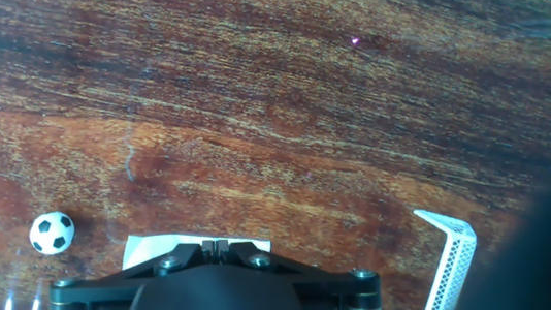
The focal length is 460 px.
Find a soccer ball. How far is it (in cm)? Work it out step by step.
Location: (52, 230)
Endpoints: (45, 253), (58, 212)
Size in pixels = sqrt((58 - 45)^2 + (253 - 212)^2) = 43 px
Real size ≈ 3.4 cm
Depth = focal length * real size / size in pixels = 460 * 3.4 / 43 = 36.4 cm
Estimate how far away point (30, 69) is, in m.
0.40
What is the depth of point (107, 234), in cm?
42.4
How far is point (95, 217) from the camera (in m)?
0.42
